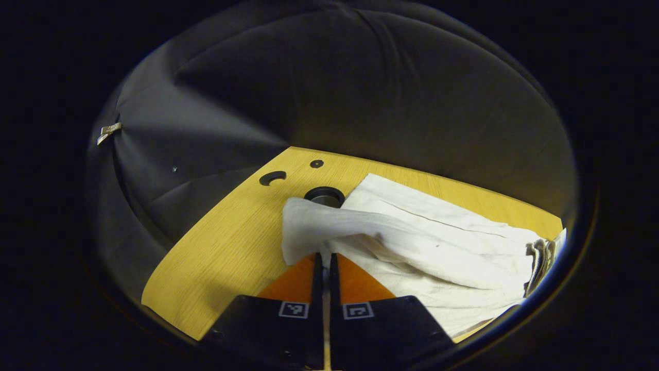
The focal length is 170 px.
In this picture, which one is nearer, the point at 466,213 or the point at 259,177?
the point at 466,213

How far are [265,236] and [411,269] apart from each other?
150mm

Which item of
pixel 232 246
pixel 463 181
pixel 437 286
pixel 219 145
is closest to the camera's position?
pixel 437 286

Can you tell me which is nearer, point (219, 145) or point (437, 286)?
point (437, 286)

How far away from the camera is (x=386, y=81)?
0.144 m

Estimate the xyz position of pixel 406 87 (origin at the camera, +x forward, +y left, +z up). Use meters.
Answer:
(0.141, -0.090, 0.133)

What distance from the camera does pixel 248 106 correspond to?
0.779 feet

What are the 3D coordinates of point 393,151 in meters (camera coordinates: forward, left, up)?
(0.244, -0.103, 0.068)

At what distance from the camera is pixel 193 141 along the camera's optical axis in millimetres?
266

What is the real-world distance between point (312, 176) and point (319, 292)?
0.193 meters

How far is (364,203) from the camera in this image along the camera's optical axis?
0.199 metres

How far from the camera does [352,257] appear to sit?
0.136 m

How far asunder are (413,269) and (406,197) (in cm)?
11.5

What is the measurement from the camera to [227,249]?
14.1 cm

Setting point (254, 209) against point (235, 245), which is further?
point (254, 209)

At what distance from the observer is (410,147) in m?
0.221

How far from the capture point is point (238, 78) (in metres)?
0.180

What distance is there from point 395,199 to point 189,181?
472mm

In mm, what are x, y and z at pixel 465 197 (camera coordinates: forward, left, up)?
(200, -221, -17)

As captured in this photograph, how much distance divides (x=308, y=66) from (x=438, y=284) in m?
0.310

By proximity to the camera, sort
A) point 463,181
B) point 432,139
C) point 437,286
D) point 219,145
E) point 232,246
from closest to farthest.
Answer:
point 437,286
point 232,246
point 432,139
point 463,181
point 219,145

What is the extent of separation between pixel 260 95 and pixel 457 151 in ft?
1.060

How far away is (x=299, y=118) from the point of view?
0.243 meters
